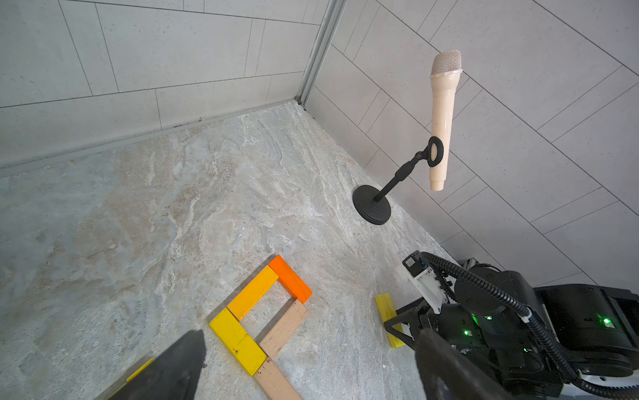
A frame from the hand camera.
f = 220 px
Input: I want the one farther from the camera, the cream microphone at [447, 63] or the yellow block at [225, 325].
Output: The cream microphone
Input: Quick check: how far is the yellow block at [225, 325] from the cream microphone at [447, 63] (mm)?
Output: Approx. 517 millimeters
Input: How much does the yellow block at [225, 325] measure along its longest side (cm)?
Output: Approx. 8.9 centimeters
